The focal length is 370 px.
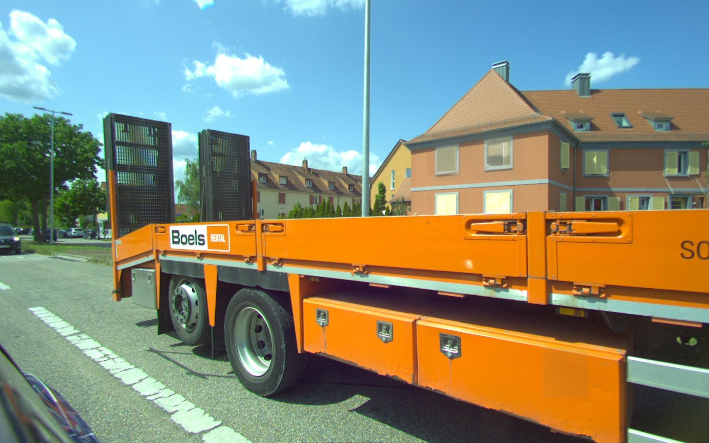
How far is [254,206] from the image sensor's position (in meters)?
7.28

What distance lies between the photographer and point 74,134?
32.0 meters

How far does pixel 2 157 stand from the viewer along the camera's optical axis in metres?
27.0

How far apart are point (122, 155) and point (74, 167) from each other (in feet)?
109

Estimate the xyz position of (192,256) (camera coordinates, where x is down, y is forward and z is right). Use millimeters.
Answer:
(355, 3759, -1592)

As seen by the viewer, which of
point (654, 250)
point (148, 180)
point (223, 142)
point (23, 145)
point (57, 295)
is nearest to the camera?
point (654, 250)

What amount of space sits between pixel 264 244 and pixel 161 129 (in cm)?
431

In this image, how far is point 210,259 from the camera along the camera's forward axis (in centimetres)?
374

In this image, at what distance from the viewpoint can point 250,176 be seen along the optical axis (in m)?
7.39

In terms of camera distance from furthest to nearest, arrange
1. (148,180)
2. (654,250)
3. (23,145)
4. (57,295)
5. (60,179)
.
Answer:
1. (60,179)
2. (23,145)
3. (57,295)
4. (148,180)
5. (654,250)

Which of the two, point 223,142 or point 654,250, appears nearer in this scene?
point 654,250

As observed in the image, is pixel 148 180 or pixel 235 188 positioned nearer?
pixel 148 180

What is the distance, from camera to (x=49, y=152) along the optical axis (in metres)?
29.5

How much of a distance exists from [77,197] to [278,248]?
233 feet

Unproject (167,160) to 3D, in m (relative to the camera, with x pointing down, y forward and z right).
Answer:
(-0.97, 6.15, -3.03)

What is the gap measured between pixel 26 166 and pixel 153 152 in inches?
1166

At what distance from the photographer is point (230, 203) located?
22.8 ft

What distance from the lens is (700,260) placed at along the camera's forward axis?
1.34m

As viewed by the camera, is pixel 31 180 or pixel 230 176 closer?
pixel 230 176

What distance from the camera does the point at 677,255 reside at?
1.37m

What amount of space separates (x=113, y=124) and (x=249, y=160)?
7.62 feet

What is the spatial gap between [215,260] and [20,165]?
107 ft

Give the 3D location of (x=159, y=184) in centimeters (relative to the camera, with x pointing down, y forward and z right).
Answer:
(-56, 603, -310)
